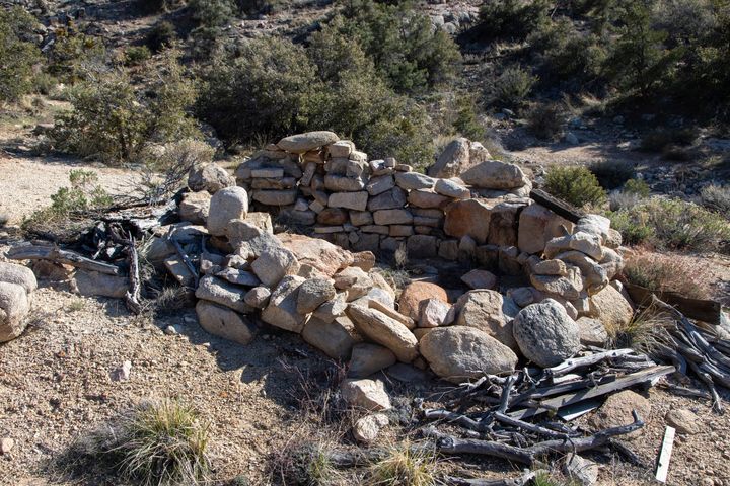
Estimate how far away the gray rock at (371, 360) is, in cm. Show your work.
Edges: (347, 374), (392, 353)
Actual span ≈ 39.6 cm
Span in pixels = √((392 - 347)² + (374 - 353)²) = 50 px
Focal length ≈ 590 px
Distance = focal length · actual span / span in pixels = 590 · 39.6 / 50 = 467.3 cm
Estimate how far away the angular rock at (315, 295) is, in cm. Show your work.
Edges: (296, 306), (332, 280)
Actual span ≈ 36.1 cm
Span in pixels = √((332 - 296)² + (306 - 280)²) = 44 px
Distance = focal length · actual span / span in pixels = 590 · 36.1 / 44 = 484.1 cm
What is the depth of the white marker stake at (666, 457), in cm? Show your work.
Edges: (670, 426), (659, 481)
Actual span ≈ 39.0 cm
Span in pixels = √((670 - 659)² + (481 - 426)²) = 56 px
Distance = focal length · actual span / span in pixels = 590 · 39.0 / 56 = 410.9 cm
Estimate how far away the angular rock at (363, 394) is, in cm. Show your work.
Edges: (341, 395), (389, 395)
Actual span ≈ 34.8 cm
Span in pixels = 389 - 341 = 48 px
Distance = focal length · actual span / span in pixels = 590 · 34.8 / 48 = 427.8 cm
